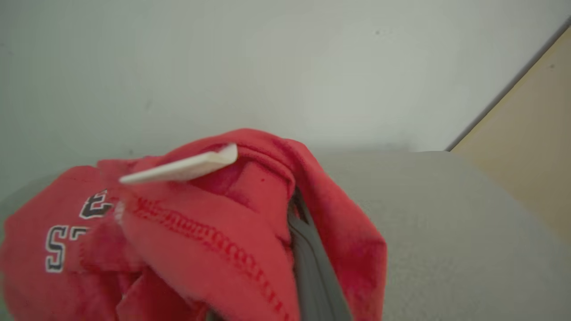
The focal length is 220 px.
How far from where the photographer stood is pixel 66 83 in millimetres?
244

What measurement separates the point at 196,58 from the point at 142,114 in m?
0.11

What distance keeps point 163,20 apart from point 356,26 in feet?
0.87

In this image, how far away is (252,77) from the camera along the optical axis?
1.064 feet

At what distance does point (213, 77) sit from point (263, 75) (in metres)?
0.07

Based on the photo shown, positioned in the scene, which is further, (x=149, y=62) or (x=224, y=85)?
(x=224, y=85)

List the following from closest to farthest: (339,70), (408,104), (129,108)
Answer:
1. (129,108)
2. (339,70)
3. (408,104)

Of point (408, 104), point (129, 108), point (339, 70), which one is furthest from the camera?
point (408, 104)

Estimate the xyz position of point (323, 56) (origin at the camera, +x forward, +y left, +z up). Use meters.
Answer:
(0.338, -0.062, 0.192)

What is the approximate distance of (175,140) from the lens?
35.3cm

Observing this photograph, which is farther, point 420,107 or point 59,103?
point 420,107

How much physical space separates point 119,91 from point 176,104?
0.226ft

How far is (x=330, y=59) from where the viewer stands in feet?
1.14

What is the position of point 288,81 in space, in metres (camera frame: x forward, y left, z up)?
(0.348, -0.007, 0.156)

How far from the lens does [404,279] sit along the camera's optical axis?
0.657 feet

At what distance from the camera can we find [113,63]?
9.84 inches

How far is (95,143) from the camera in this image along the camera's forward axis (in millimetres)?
308

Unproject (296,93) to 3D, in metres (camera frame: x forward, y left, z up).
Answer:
(0.371, -0.021, 0.145)

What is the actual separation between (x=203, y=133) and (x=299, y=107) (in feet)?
0.57

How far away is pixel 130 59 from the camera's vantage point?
253mm

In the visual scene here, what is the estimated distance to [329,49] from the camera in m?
0.33

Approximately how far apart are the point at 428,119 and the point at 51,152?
0.79 m

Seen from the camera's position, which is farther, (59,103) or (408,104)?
(408,104)
